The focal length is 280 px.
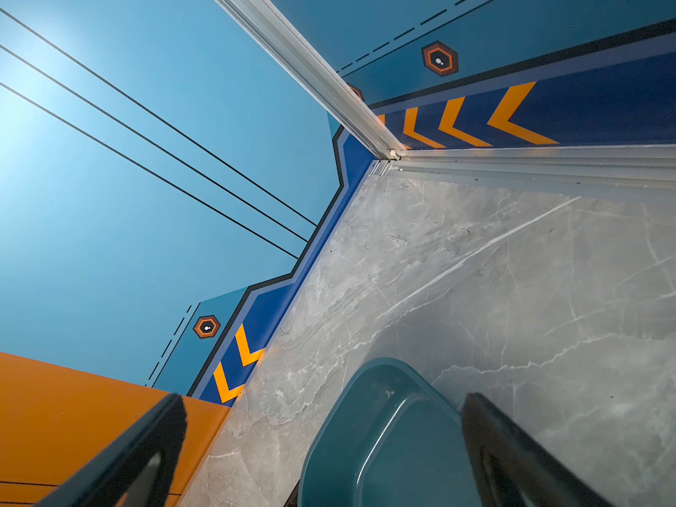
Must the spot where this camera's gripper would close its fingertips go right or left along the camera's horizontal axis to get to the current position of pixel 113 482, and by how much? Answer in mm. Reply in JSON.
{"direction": "left", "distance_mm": 44}

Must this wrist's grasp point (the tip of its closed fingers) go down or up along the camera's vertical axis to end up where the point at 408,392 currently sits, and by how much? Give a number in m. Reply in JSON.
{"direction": "down", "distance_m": 0.076}

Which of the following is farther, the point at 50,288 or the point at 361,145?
the point at 361,145

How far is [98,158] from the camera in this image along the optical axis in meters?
0.384

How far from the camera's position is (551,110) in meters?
0.307

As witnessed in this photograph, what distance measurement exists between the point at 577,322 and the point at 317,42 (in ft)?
1.476

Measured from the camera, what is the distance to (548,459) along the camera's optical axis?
0.069m

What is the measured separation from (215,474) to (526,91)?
26.94 inches

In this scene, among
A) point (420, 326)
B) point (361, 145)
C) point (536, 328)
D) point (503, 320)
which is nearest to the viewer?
point (536, 328)

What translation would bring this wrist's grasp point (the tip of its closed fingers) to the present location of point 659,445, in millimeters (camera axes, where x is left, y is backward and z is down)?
(-188, -80, 53)

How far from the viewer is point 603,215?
0.241 metres

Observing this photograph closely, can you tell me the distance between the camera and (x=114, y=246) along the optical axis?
421mm

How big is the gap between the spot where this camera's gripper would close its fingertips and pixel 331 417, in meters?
0.202

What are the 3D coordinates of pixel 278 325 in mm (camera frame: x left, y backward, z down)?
(118, -556, 131)

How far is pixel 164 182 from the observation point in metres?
0.430

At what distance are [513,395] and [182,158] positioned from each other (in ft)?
1.625

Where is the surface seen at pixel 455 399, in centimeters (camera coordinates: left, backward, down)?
(-10.3, -26.3, 12.0)

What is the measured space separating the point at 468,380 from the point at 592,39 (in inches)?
10.79

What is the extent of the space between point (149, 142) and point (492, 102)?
18.38 inches

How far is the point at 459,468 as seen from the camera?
9.33 inches

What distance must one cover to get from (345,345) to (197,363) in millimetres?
319

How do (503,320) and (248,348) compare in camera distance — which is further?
(248,348)

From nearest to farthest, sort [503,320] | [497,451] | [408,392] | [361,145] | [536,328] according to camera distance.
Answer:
1. [497,451]
2. [536,328]
3. [503,320]
4. [408,392]
5. [361,145]

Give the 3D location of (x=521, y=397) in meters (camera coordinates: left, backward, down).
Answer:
(-0.139, -0.230, 0.103)

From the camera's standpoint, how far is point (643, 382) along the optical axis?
18.9cm

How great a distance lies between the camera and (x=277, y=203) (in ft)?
1.717

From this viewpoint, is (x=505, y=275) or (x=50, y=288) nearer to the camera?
(x=505, y=275)
